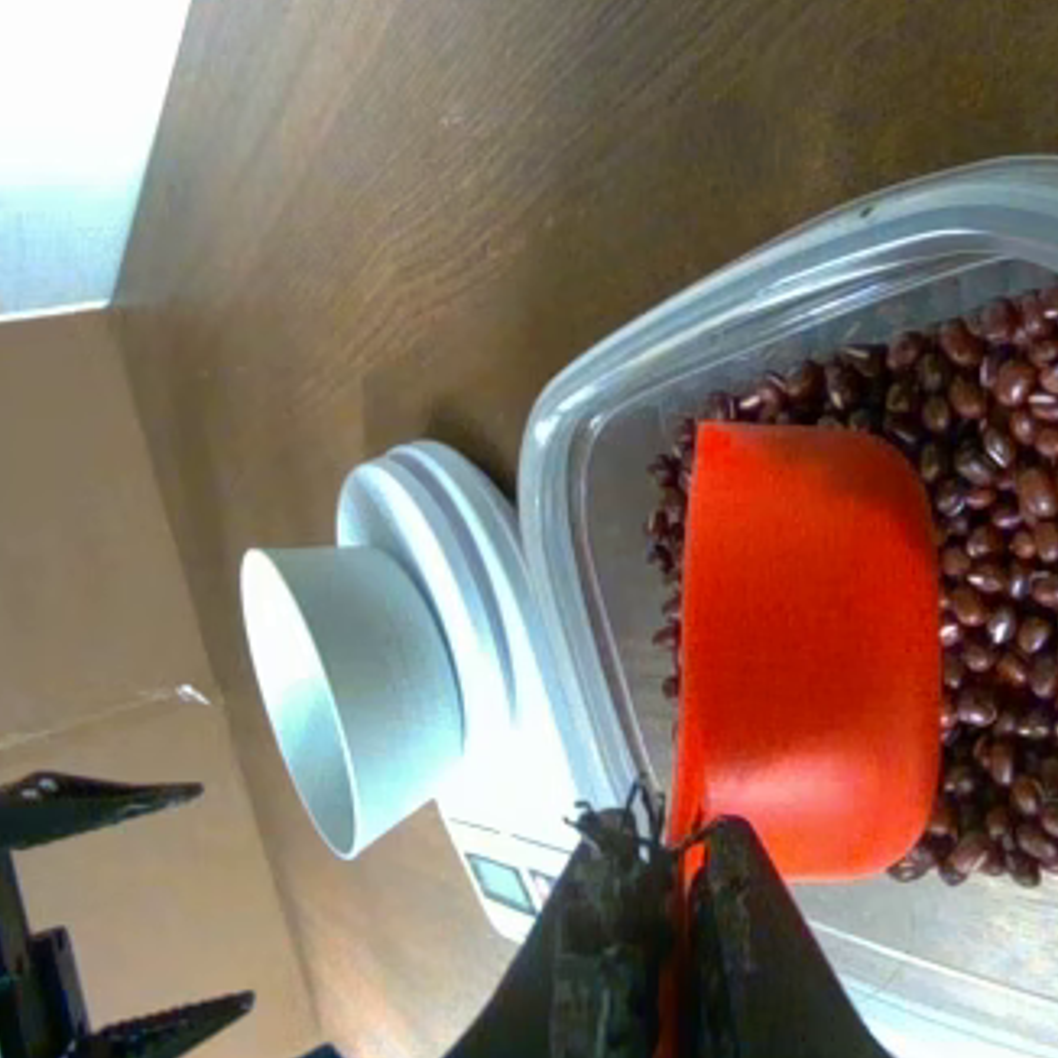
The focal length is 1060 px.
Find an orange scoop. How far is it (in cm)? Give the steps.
Location: (809, 550)
Edges: (798, 877), (823, 430)
Span in pixels = sqrt((823 - 798)^2 + (877 - 430)^2) = 448 px
Actual span: about 5.1 cm
Distance from the camera = focal length * actual span / span in pixels = 1060 * 5.1 / 448 = 12.1 cm
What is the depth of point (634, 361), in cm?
17.7
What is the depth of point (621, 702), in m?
0.219
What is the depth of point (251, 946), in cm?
114.4
